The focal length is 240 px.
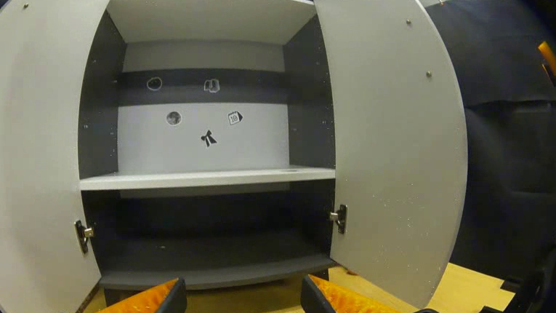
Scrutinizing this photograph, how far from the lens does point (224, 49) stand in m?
0.59

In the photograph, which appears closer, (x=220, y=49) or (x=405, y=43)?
(x=405, y=43)

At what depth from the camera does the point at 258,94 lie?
2.047 ft

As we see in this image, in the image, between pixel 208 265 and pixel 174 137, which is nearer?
pixel 208 265

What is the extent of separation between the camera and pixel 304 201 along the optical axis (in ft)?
1.72

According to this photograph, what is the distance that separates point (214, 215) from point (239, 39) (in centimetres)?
56.3

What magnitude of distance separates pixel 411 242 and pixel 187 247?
1.421 feet

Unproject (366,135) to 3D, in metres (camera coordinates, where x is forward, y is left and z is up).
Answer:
(0.340, -0.135, 0.039)

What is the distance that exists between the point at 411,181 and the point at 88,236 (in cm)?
46.7

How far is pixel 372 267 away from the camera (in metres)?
0.30

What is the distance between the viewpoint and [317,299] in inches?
4.28

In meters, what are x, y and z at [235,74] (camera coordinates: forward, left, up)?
(0.602, 0.110, 0.256)

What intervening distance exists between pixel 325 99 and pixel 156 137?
1.336 feet

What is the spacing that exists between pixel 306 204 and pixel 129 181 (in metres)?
0.37

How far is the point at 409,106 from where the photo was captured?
0.850 feet

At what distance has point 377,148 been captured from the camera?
1.044ft

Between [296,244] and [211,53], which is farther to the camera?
[211,53]

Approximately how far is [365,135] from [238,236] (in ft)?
1.26

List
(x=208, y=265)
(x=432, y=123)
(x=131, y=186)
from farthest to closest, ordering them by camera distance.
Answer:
(x=208, y=265)
(x=131, y=186)
(x=432, y=123)

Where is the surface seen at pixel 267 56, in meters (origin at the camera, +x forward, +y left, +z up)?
(0.636, 0.021, 0.335)

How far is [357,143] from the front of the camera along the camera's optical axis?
36.1 centimetres

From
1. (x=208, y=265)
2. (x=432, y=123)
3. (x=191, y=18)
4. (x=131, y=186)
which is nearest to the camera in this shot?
(x=432, y=123)

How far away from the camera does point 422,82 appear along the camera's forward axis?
23.3 cm
